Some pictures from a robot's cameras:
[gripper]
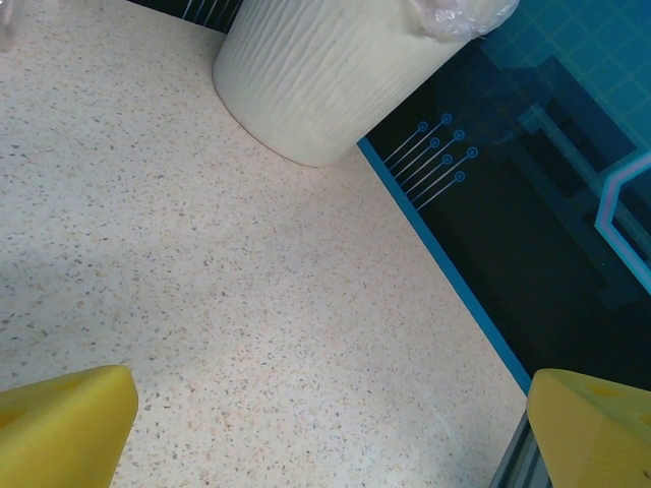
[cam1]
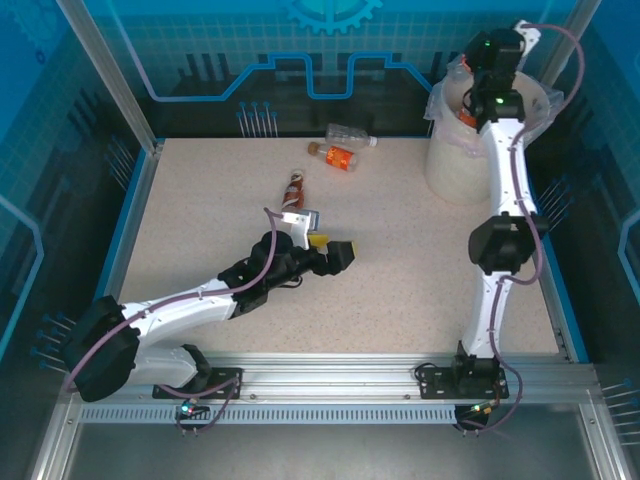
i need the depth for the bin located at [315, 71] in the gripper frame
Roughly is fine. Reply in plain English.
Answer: It's roughly 43 cm from the lens.
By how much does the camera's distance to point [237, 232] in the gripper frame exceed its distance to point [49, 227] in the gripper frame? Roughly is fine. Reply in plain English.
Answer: Something like 11 cm.
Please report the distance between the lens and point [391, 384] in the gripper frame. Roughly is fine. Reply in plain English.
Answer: 41 cm or so.
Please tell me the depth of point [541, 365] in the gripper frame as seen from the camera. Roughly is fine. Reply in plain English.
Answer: It's 62 cm away.
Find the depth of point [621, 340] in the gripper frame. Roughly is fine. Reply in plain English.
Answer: Around 55 cm.
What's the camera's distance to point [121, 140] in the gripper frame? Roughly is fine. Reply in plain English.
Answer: The camera is 36 cm from point [121, 140] in the gripper frame.
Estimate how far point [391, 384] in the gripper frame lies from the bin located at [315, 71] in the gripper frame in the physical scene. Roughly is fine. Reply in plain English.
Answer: 34 cm or so.
